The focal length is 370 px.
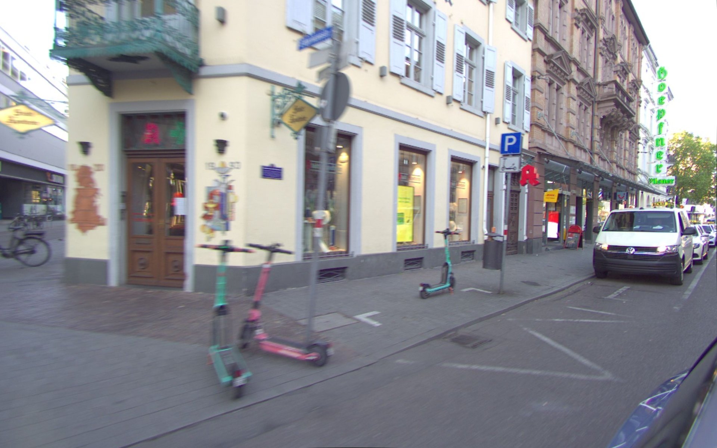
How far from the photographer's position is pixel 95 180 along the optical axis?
22.4 feet

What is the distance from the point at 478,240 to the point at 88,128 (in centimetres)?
1050

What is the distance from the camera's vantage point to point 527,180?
1246 centimetres

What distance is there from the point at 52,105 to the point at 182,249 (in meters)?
3.85

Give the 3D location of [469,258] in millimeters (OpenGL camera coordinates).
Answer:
(3629, -1175, -11603)

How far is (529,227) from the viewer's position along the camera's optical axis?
15.1 m

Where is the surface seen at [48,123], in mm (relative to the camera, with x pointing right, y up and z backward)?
(-5919, 1801, -7183)

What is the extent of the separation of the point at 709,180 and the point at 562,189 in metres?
64.9

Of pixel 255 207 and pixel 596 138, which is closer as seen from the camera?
pixel 255 207

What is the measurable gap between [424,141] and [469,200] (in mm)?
3375

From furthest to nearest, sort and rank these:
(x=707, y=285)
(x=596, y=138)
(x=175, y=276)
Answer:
(x=596, y=138) → (x=707, y=285) → (x=175, y=276)

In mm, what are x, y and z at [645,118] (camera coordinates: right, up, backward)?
(24953, 8314, -31657)

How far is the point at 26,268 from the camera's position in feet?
27.8

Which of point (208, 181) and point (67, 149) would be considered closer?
point (208, 181)

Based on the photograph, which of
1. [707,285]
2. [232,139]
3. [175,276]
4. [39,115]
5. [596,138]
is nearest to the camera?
[232,139]

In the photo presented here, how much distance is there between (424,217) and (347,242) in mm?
2874

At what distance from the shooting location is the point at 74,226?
22.9ft

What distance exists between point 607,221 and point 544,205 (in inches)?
179

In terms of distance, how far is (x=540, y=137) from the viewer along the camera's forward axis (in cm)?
1491

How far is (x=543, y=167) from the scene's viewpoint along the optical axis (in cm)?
1485

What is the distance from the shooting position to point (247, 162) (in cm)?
628

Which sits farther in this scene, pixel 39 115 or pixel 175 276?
pixel 39 115

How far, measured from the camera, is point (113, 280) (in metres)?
6.79
